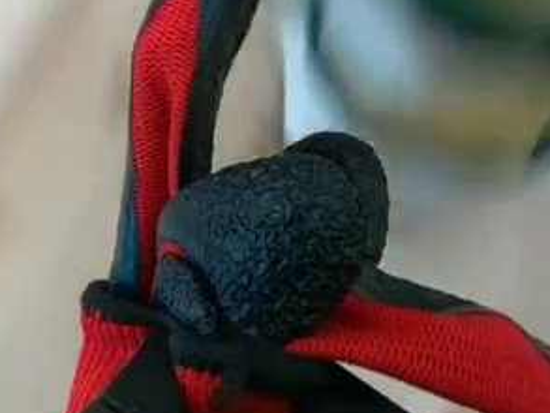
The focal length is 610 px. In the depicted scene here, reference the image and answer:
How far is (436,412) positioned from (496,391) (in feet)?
0.539

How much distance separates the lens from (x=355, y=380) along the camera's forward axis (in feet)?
0.273

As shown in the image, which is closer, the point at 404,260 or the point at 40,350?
the point at 40,350

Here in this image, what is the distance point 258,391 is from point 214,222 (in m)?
0.024

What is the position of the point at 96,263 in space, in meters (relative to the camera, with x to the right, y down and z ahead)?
(-0.071, 0.023, 0.232)

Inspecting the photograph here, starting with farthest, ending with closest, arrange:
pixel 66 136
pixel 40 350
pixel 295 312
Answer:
pixel 66 136 → pixel 40 350 → pixel 295 312

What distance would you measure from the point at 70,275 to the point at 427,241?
14.4 cm

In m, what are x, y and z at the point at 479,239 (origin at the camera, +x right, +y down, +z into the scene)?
(0.081, 0.014, 0.262)

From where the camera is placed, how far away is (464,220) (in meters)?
0.264

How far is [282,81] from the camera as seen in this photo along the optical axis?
266mm

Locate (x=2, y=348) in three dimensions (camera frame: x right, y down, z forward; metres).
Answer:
(-0.104, 0.054, 0.217)

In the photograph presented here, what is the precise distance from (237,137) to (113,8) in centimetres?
8.2

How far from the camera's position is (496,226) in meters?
0.265

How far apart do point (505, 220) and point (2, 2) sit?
234 millimetres

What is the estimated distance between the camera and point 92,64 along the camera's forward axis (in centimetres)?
25.7

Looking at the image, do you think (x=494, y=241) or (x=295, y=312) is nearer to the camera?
(x=295, y=312)

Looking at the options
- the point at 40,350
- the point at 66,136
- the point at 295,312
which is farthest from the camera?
the point at 66,136

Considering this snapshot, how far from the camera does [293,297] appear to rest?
3.28 inches

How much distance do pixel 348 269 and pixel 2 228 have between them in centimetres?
18.6

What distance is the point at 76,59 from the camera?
256 mm

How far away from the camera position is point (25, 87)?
249 mm

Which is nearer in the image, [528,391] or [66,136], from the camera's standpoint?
[528,391]

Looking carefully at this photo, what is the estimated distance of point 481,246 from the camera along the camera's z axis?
10.30 inches
